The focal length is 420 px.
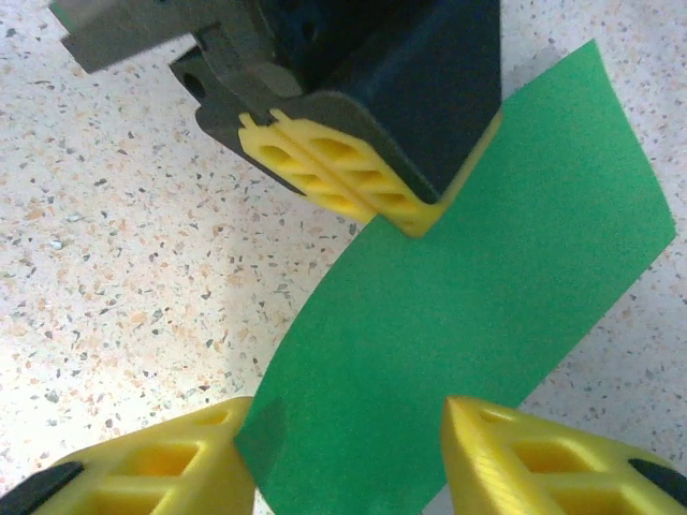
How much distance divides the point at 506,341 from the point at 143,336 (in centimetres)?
13.3

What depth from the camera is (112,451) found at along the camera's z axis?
67 millimetres

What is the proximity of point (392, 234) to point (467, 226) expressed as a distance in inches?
1.34

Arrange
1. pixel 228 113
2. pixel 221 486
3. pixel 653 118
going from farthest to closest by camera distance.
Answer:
pixel 653 118
pixel 228 113
pixel 221 486

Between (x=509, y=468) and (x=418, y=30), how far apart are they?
0.073 metres

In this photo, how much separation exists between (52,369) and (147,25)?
0.401 ft

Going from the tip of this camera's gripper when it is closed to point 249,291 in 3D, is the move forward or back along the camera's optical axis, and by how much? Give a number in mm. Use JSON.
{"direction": "forward", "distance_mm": 63}

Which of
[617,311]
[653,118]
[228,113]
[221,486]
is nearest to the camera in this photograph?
[221,486]

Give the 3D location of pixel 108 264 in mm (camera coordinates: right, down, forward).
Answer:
(-85, 1, 151)

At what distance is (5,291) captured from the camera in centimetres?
14.4

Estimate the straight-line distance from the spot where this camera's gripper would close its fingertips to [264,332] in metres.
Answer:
0.069

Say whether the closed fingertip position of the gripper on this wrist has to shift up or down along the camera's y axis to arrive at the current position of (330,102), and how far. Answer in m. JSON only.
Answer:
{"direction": "up", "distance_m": 0.061}

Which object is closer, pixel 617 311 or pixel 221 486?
pixel 221 486

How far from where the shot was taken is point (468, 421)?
76 millimetres

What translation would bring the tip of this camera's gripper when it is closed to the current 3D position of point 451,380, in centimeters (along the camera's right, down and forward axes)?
(3.6, 0.8, 5.6)

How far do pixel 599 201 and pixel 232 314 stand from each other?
0.515 feet

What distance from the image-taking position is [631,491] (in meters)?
0.056

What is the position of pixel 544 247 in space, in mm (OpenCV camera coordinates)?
(80, -6, 167)

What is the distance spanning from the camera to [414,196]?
9.3cm

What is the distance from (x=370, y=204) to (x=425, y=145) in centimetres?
3.0

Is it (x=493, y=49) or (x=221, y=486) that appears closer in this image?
(x=221, y=486)

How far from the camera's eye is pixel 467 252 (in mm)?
154

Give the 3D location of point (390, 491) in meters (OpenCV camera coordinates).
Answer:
(0.015, 0.076, 0.139)

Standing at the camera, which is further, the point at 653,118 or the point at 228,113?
the point at 653,118

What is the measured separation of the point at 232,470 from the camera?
0.072 m

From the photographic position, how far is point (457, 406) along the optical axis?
83 mm

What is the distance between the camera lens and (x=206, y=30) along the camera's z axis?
0.065 metres
